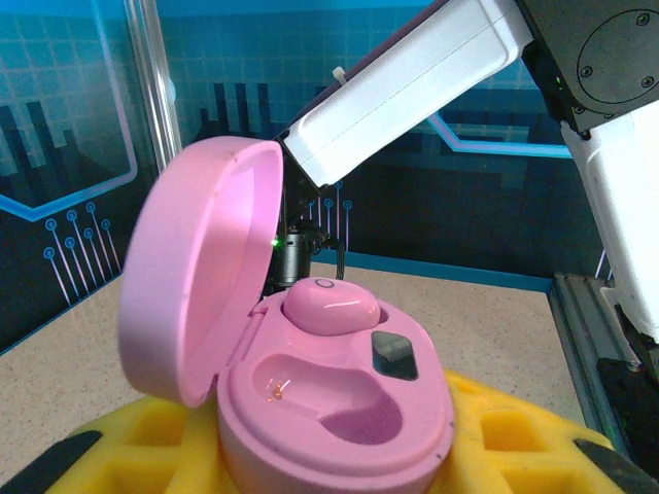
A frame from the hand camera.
1. Distance of the case @ 309,381 from the lens? Round it.
7 cm
2. Of the two, the spot at 597,289 and the spot at 597,391, which is closest to the camera?
the spot at 597,391
3. Please report the distance between the lens and the spot at 122,210. Round it.
72 cm
4. I'd like the distance from the camera to the spot at 48,318. Round it.
61 cm
5. Say the depth of the spot at 388,267. Round it.
74 cm
6. Check: the spot at 610,345 nearer than 30 cm to camera? Reply YES or NO.
NO
7. The spot at 538,452 is how far from the camera? Round it.
6 cm
